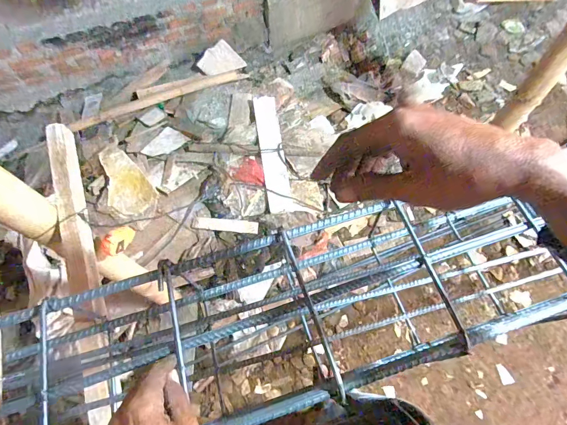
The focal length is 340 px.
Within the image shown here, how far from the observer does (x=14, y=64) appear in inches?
62.79

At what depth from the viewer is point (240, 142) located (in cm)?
153.1

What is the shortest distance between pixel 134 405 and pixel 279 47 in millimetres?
1961

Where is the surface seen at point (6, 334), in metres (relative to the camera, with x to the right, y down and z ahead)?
(-0.418, 0.185, 0.521)

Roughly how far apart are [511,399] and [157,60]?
6.733 ft

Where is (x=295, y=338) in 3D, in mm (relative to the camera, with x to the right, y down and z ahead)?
(45, 472, 1287)

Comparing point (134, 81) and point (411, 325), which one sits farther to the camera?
point (134, 81)

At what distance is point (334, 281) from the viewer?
1347 millimetres

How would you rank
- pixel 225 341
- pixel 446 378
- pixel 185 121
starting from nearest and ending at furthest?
pixel 446 378 → pixel 225 341 → pixel 185 121

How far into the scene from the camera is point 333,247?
1.390 meters

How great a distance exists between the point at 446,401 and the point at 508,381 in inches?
8.34

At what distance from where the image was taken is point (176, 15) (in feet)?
5.612

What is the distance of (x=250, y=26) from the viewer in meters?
1.837

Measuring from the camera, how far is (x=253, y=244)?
1.361 metres

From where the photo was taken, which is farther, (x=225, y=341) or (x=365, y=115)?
(x=365, y=115)

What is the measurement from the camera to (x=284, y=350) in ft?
4.185

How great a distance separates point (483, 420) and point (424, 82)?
4.938ft

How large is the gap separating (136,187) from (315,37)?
1.297 metres

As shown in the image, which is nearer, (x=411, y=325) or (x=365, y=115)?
(x=411, y=325)

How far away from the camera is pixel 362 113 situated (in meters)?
1.674

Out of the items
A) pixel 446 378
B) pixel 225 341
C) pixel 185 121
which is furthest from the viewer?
pixel 185 121

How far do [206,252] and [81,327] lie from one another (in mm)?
813

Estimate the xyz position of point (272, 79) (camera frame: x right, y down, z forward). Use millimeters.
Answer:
(-55, -696, 1799)
